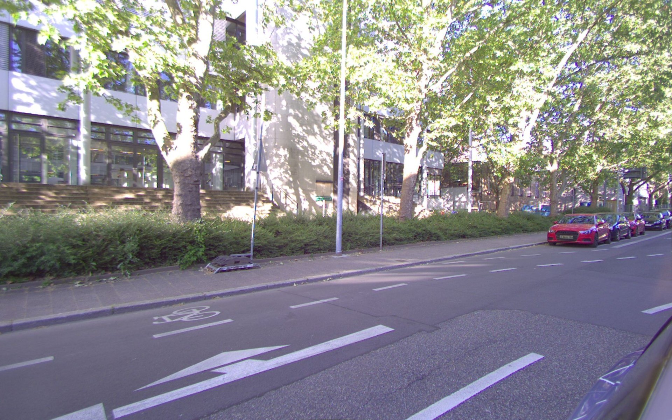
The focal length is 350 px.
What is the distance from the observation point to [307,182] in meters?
19.9

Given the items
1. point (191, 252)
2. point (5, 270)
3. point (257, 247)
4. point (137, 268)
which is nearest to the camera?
point (5, 270)

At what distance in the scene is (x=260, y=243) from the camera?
29.6ft

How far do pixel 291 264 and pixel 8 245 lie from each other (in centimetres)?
547

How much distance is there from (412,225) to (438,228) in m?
2.42

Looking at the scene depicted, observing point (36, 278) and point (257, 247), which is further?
point (257, 247)

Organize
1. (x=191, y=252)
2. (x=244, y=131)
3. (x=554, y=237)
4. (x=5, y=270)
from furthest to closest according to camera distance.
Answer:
(x=244, y=131) → (x=554, y=237) → (x=191, y=252) → (x=5, y=270)

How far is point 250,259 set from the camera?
8236mm

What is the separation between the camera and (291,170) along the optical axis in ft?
63.0

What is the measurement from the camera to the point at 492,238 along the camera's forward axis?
16.5 meters

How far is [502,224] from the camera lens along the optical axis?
1819 cm

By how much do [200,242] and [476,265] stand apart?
282 inches

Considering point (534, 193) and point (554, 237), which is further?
point (534, 193)

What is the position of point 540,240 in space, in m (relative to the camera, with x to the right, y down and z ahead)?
(9.69, 1.56, 16.11)

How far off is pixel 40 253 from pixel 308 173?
1441 centimetres

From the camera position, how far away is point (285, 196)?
1897 centimetres

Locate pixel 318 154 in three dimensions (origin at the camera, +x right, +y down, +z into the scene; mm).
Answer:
(-755, -2910, 20361)

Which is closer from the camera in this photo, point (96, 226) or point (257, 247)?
point (96, 226)

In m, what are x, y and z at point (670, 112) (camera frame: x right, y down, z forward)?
(26.13, -6.92, 26.75)

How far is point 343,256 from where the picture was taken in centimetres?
1023

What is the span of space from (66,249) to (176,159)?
2.92 metres

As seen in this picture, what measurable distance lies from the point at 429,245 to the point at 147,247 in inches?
377

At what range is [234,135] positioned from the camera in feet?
72.5
